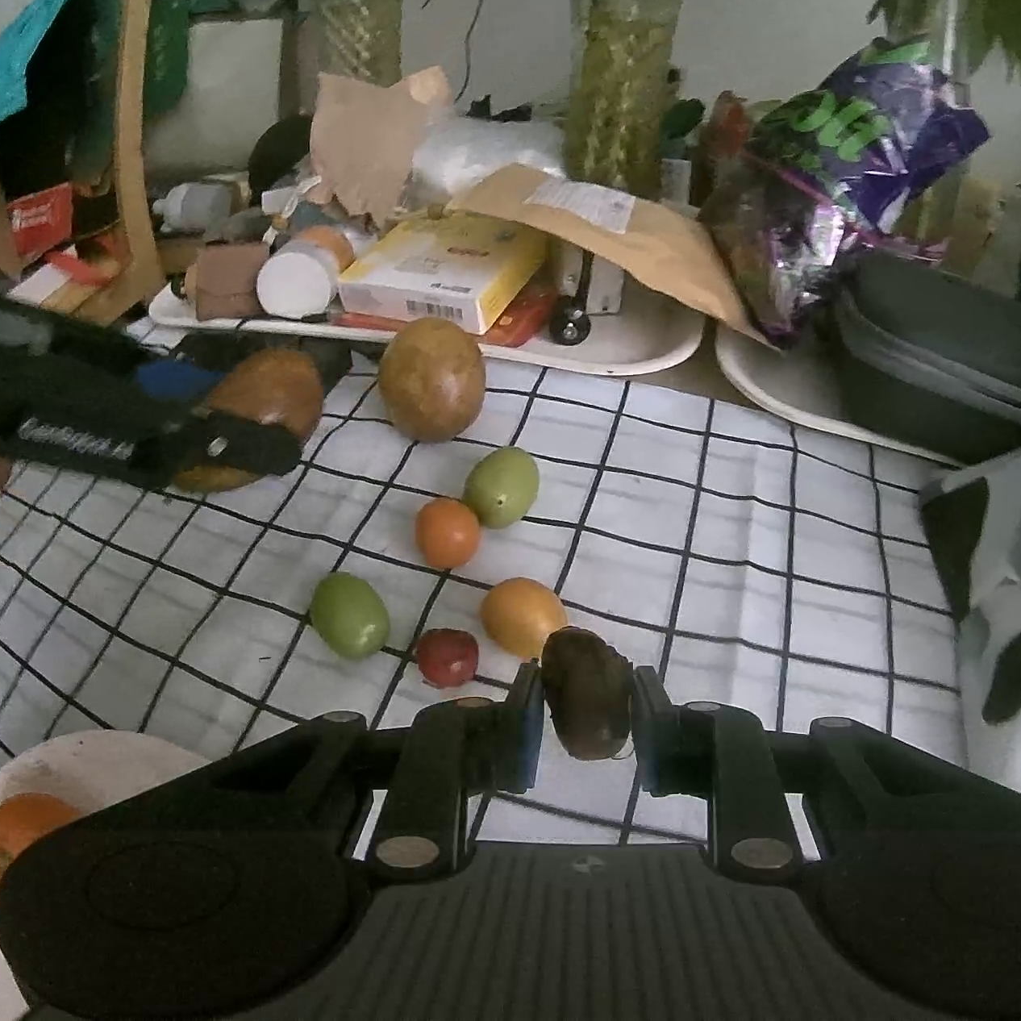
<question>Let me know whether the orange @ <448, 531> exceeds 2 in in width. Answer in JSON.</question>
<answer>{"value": false}</answer>
